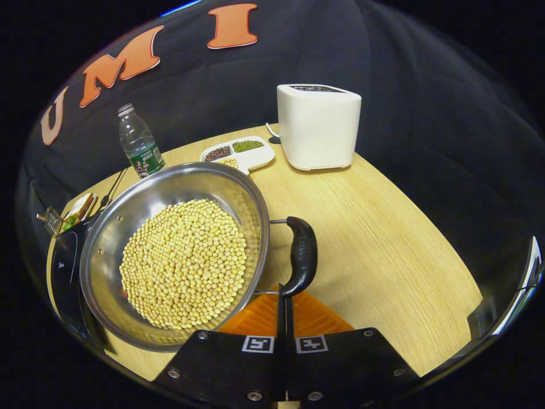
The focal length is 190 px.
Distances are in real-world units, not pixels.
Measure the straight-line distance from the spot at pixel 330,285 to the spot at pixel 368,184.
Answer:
approx 198 millimeters
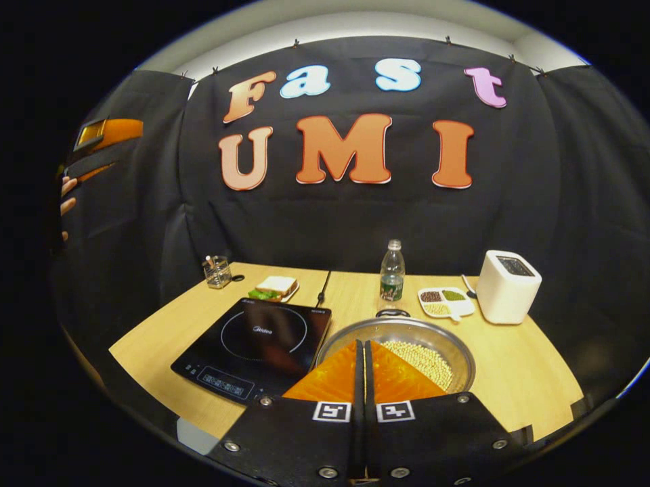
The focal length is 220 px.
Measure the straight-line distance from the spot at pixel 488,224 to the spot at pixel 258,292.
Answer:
approx 824 millimeters
